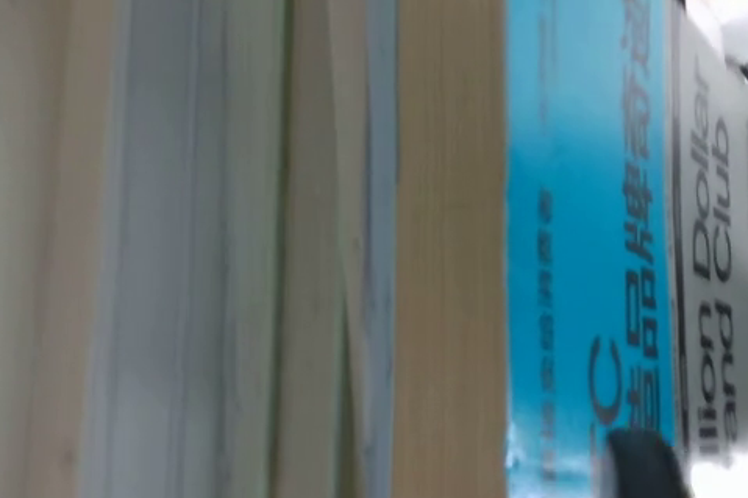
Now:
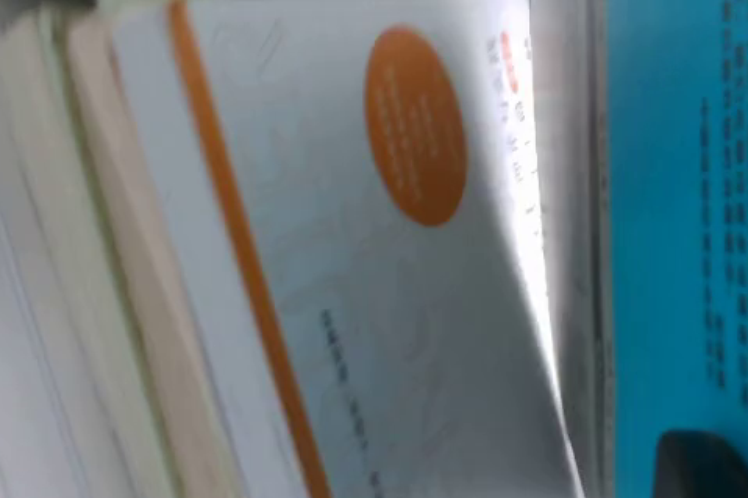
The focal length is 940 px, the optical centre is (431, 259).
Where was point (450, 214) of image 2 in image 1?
hidden
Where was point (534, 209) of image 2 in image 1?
hidden
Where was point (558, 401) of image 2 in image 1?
hidden
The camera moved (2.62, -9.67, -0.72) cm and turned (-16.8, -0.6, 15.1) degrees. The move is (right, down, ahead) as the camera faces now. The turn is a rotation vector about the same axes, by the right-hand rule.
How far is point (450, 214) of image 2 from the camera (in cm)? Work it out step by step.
Same point in image 1: hidden, so can't triangulate
Depth ≈ 27.5 cm
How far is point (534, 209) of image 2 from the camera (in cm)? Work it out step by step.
Same point in image 1: hidden, so can't triangulate
Depth ≈ 32.2 cm
